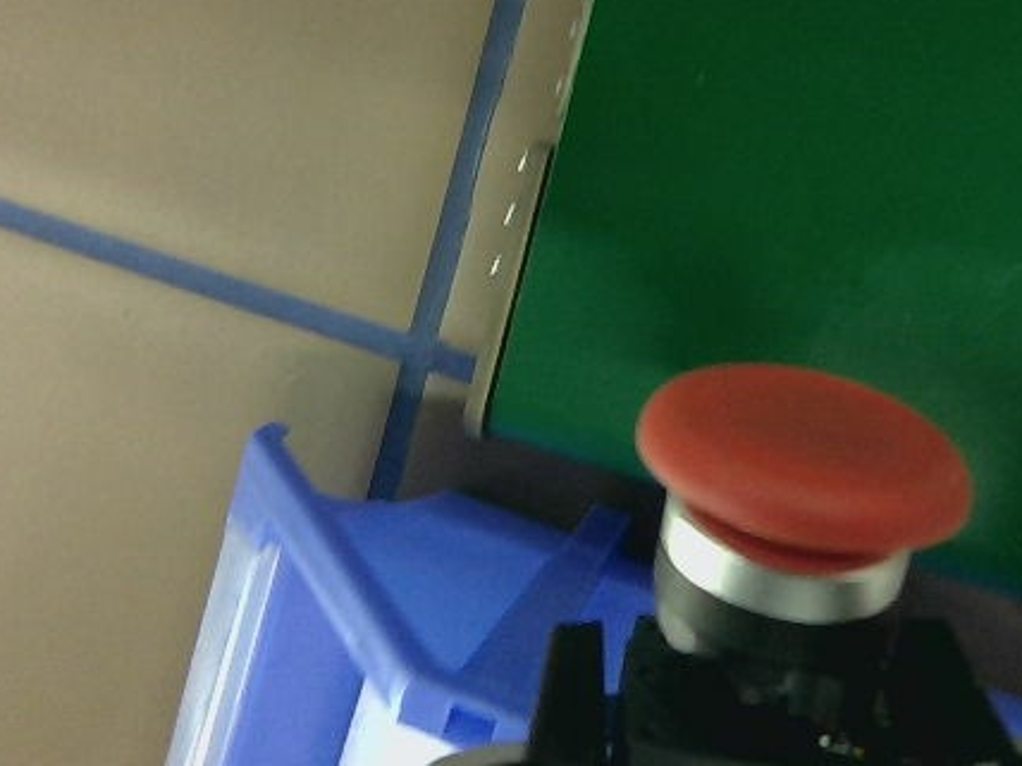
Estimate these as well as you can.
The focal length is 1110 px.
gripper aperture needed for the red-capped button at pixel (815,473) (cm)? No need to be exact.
4 centimetres.
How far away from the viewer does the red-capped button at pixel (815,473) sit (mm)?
138 millimetres.
